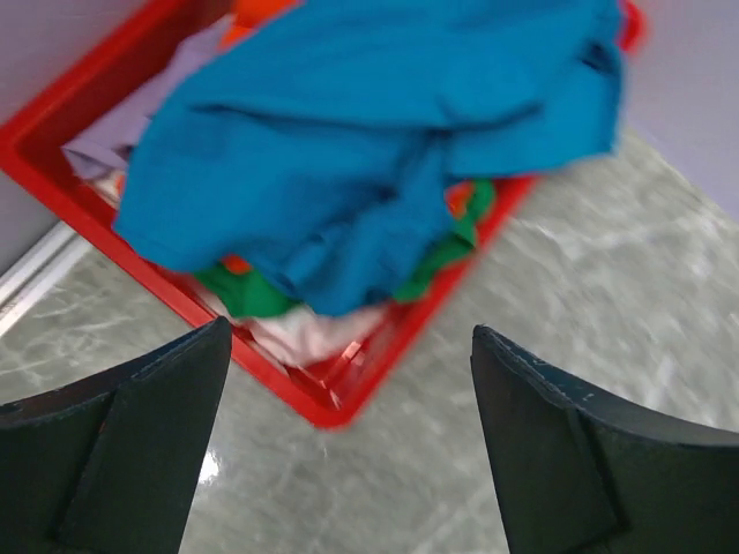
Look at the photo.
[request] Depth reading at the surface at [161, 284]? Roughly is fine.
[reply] approx. 28 cm
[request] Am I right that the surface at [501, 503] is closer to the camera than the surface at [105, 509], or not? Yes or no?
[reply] no
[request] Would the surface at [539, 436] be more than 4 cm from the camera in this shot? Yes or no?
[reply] yes
